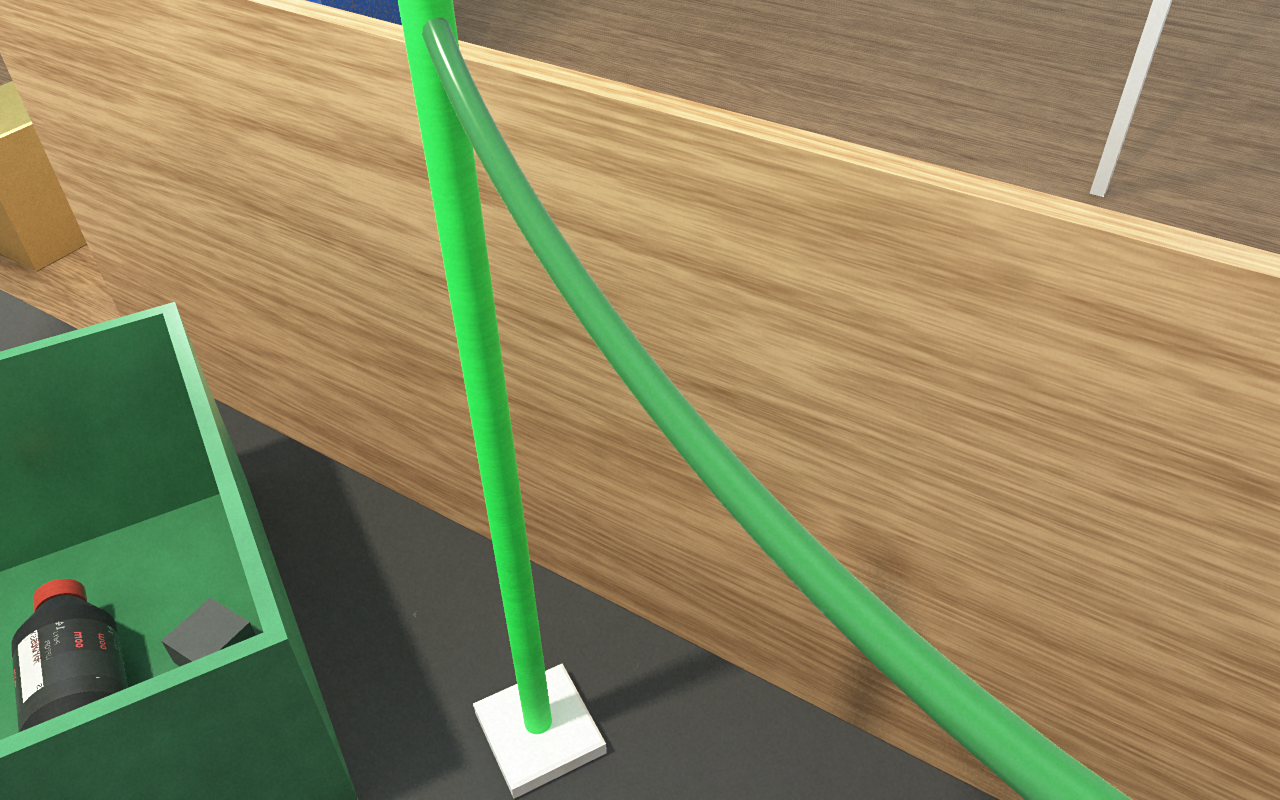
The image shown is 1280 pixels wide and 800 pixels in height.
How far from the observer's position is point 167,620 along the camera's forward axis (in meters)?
0.67

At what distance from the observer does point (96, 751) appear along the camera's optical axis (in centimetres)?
44.3

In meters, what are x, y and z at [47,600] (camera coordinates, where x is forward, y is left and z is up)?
(0.632, 0.377, -0.128)

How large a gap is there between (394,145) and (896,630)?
0.61 meters

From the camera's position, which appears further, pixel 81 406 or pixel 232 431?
pixel 232 431

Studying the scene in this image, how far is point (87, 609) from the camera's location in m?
0.62

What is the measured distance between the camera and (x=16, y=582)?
0.69 m

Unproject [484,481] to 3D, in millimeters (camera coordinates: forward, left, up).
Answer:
(448, 70, -37)

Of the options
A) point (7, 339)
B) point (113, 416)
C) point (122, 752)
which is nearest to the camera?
point (122, 752)

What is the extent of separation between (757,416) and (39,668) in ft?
1.50

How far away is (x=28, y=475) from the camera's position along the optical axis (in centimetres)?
66.9

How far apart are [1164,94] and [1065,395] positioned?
2.85 meters

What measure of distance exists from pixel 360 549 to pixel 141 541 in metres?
0.16

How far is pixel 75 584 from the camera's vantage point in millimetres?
646

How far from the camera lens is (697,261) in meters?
0.61

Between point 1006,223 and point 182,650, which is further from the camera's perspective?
point 182,650

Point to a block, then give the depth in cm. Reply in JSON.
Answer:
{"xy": [206, 633], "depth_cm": 63.3}

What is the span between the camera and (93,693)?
0.57 meters
